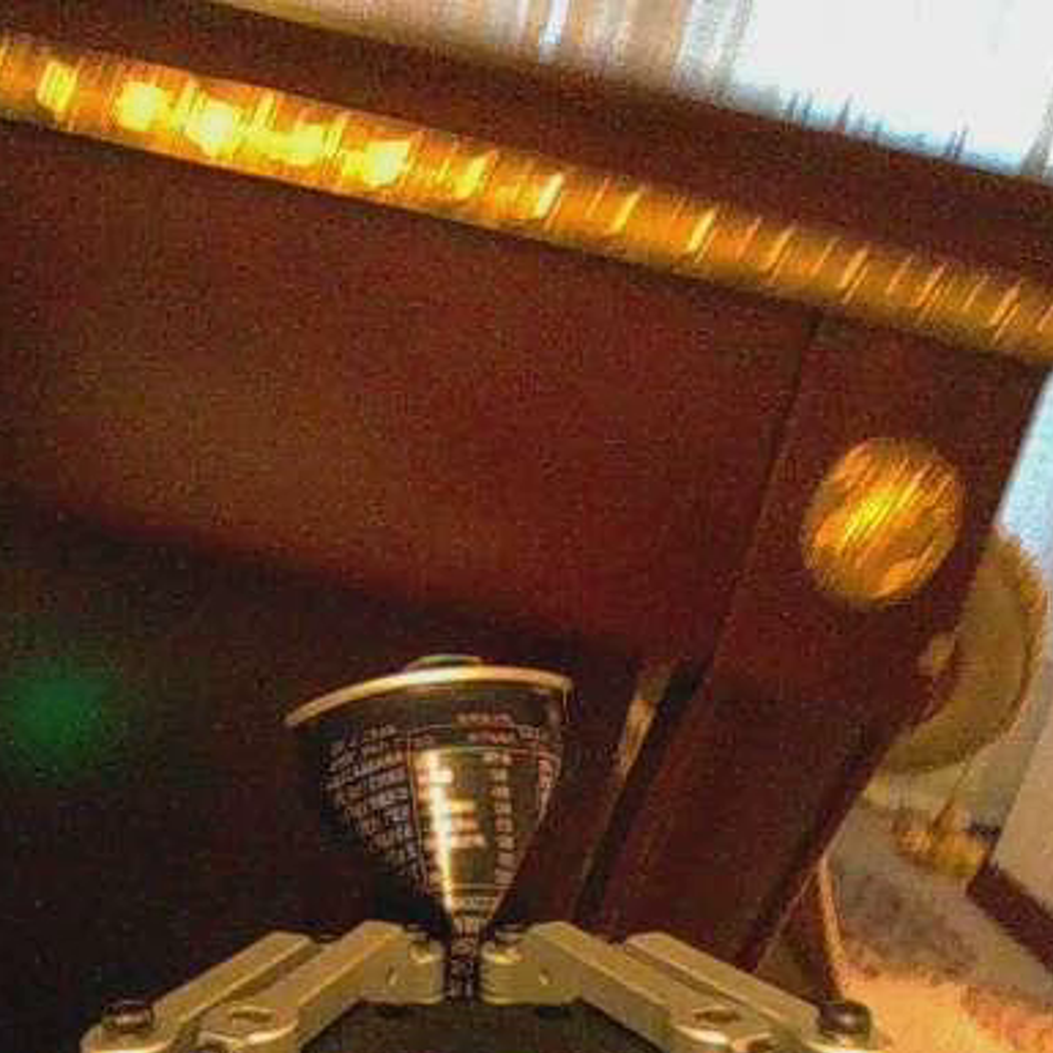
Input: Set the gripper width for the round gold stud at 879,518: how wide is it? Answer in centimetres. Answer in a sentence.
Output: Edge to edge, the round gold stud at 879,518 spans 4.5 cm.
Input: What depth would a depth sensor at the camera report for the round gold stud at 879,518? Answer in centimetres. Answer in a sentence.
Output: The photo places the round gold stud at 879,518 at a depth of 31.8 cm.
